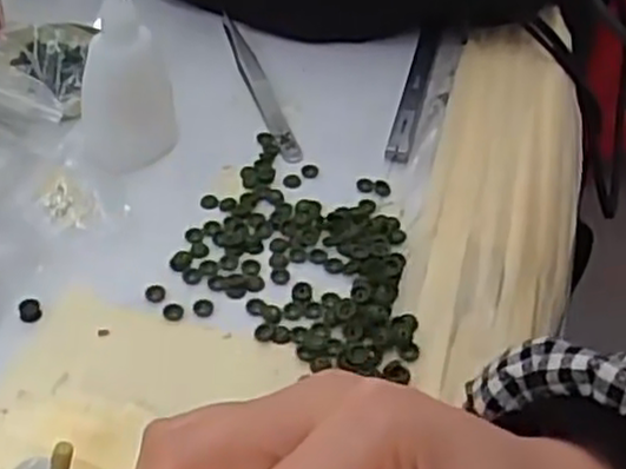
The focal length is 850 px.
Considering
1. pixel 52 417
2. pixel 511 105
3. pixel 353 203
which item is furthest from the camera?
pixel 511 105

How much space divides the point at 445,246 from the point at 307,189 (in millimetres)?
72

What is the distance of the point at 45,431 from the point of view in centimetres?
26.5

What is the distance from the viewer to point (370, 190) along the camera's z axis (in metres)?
0.400

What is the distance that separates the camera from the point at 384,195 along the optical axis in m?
0.399

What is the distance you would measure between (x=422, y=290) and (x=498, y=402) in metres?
0.074

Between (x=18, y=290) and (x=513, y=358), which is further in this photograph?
(x=18, y=290)

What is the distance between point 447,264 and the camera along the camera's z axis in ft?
1.183

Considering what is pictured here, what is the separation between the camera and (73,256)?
357mm

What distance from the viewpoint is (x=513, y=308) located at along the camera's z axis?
1.168 ft

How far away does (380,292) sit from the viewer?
349 millimetres

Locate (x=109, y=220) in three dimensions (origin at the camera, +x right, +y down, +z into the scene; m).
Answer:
(-0.089, -0.006, 0.365)

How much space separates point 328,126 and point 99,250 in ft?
0.448

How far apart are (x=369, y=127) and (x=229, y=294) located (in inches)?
4.98

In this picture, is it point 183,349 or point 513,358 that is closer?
point 513,358

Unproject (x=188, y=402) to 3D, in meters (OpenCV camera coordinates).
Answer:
(-0.046, 0.062, 0.314)

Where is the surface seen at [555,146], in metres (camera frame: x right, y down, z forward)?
(0.121, -0.044, 0.435)

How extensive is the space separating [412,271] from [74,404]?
15.3 centimetres

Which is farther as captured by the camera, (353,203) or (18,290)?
(353,203)

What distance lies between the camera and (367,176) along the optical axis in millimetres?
406

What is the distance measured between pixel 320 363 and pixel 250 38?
0.756ft

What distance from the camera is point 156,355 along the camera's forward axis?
1.081 ft

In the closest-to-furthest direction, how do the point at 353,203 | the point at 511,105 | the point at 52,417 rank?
1. the point at 52,417
2. the point at 353,203
3. the point at 511,105
